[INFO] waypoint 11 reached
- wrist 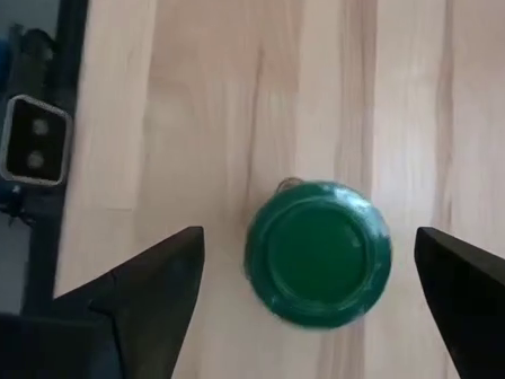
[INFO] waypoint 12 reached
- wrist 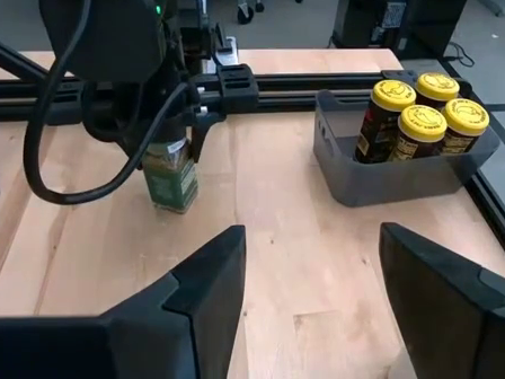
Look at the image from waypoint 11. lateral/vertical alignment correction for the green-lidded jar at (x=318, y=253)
0.1 in right and 0.2 in down, then it's aligned.

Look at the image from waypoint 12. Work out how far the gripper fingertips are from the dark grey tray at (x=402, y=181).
The gap is 13.1 in.

